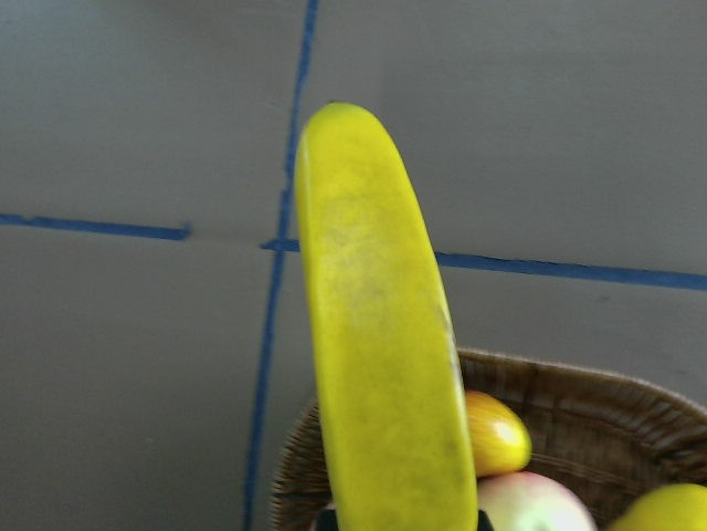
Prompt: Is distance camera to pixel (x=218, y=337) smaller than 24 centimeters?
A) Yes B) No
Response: B

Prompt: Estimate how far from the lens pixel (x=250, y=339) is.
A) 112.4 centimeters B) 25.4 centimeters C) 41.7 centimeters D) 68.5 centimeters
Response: C

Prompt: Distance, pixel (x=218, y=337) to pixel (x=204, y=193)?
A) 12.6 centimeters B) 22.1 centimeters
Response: A

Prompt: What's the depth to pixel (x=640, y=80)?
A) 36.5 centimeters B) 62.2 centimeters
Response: A

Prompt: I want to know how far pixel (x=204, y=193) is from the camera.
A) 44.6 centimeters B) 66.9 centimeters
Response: A

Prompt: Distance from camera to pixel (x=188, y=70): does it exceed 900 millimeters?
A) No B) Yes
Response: A

